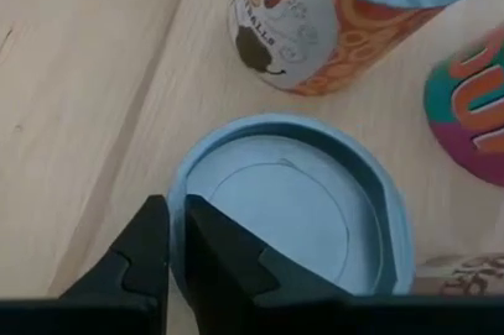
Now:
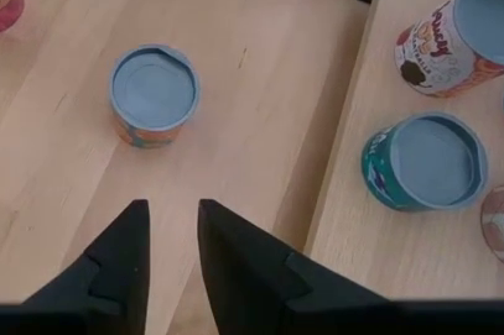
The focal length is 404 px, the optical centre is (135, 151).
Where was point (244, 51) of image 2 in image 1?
[8, 34]
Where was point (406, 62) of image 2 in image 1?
[240, 30]
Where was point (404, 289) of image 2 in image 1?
out of view
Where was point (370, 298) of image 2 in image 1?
on the gripper
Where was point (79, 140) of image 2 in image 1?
out of view
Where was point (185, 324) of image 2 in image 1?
out of view
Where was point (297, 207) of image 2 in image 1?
hidden
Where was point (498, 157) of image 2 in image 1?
[419, 203]
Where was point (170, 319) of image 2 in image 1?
out of view
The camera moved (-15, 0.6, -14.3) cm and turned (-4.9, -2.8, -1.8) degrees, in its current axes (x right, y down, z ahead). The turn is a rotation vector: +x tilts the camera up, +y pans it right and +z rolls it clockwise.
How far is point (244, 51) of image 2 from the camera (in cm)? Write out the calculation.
Same point in image 1: (8, 34)
Lens distortion: small
Without the rotation = (8, 34) rotated by (4.9, 2.8, 1.8) degrees = (30, -6)
Disparity in x = 30 − 244 = -214 px
Pixels from centre = 30 − 135 = -105 px
Depth = (focal length × move right − pixels from centre × move ahead) ÷ disparity = (404 × (-15) − (-105) × (-14.3)) ÷ (-214) = (-6060 − 1501.5) ÷ (-214) = -7561.5 ÷ (-214) = 35.3 cm
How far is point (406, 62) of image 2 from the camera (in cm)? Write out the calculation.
Same point in image 1: (240, 30)
Lens distortion: small
Without the rotation = (240, 30) rotated by (4.9, 2.8, 1.8) degrees = (269, -7)
Disparity in x = 269 − 406 = -137 px
Pixels from centre = 269 − 135 = 134 px
Depth = (focal length × move right − pixels from centre × move ahead) ÷ disparity = (404 × (-15) − 134 × (-14.3)) ÷ (-137) = (-6060 − (-1916.2)) ÷ (-137) = -4143.8 ÷ (-137) = 30.2 cm
